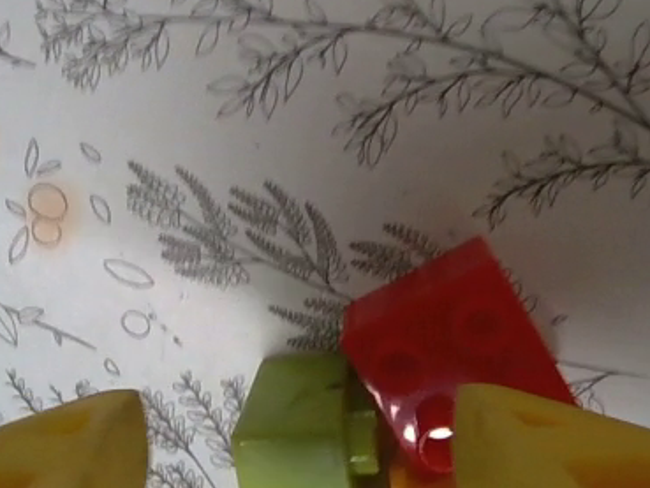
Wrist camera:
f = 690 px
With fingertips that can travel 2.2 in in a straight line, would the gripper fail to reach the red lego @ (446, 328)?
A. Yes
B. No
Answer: B. No
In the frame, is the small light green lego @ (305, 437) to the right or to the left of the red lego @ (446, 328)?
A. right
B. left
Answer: B. left
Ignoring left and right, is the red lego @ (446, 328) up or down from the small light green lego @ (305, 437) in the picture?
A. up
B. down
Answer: A. up
